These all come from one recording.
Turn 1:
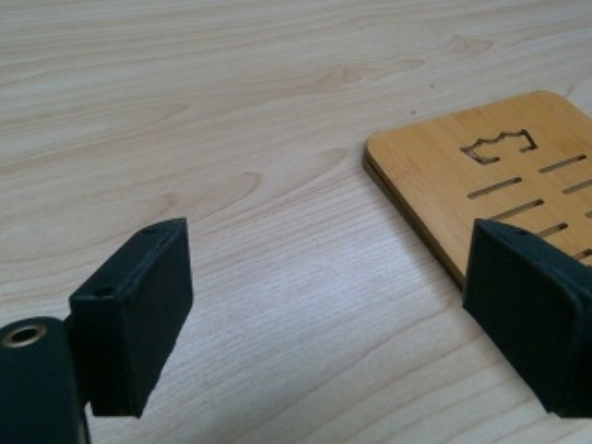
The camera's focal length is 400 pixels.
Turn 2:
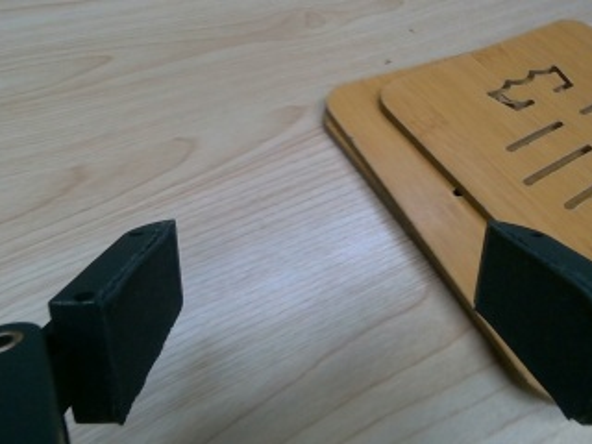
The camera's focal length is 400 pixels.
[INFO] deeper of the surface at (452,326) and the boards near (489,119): The boards near (489,119).
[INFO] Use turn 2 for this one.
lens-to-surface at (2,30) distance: 182 millimetres.
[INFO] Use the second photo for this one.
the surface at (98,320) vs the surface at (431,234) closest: The surface at (98,320).
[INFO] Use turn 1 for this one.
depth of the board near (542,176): 208 millimetres.
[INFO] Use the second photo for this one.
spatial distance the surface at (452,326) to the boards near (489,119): 93 millimetres.
